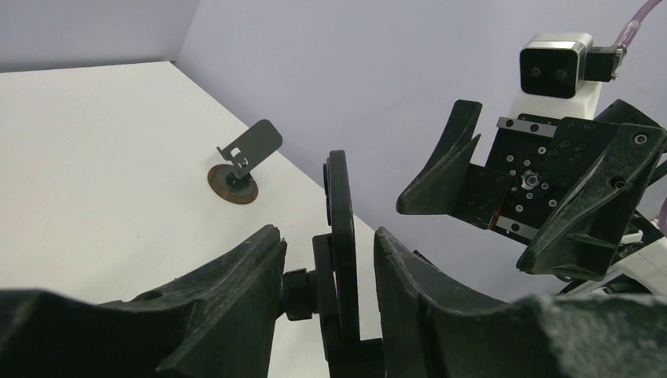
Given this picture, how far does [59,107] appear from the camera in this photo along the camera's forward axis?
505mm

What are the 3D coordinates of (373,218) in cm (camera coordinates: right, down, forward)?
(8.6, 6.2, 83.4)

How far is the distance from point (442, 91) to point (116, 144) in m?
0.592

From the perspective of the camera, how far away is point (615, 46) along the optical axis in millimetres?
240

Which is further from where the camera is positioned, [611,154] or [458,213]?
[458,213]

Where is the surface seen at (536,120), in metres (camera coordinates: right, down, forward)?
(0.162, -0.059, 0.276)

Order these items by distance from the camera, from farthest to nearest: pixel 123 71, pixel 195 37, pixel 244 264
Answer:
pixel 195 37 > pixel 123 71 > pixel 244 264

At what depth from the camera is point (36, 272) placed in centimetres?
34.5

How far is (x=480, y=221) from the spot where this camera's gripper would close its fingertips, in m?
0.189

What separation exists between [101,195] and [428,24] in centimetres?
61.9

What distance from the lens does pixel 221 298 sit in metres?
0.075

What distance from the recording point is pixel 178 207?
51.0 cm

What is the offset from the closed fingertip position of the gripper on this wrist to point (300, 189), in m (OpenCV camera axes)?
(-0.076, -0.024, 0.589)

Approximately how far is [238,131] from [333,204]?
67.3 cm

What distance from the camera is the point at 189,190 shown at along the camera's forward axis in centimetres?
54.8

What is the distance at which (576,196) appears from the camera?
0.684ft

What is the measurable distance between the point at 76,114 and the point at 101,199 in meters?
0.173

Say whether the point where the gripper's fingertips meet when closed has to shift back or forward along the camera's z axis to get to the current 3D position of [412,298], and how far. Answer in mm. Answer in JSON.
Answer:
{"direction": "back", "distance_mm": 77}

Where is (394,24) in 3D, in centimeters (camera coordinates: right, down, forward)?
(11.0, -33.0, 66.4)

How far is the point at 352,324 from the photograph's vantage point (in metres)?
0.138

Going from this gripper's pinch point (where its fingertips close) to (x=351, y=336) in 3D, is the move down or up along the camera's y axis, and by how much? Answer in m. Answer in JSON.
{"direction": "down", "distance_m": 0.043}

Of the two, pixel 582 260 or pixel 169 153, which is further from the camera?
pixel 169 153

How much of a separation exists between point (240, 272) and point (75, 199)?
448 millimetres

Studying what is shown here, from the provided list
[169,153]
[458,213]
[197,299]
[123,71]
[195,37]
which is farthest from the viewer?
[195,37]

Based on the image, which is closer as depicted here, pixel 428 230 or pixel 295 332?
pixel 295 332

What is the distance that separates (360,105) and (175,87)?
1.307ft

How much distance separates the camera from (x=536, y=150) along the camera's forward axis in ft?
0.897
